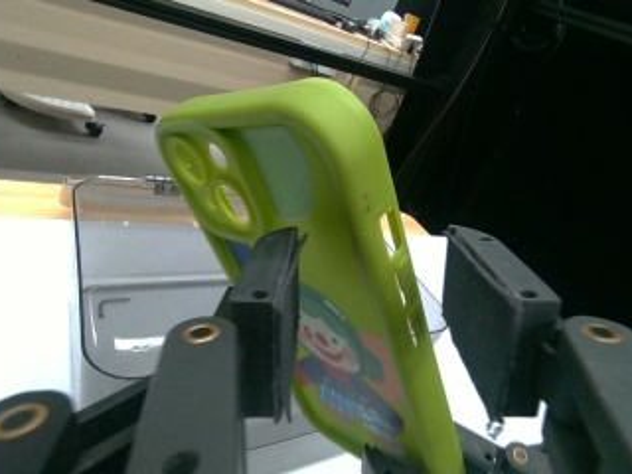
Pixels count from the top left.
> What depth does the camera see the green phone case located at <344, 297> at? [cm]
12.0
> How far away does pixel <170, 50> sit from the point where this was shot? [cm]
130.5
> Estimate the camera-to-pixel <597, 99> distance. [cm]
116.5
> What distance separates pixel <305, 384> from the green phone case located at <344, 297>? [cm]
6.5
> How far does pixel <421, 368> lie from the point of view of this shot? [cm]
11.7
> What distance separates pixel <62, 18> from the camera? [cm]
115.6
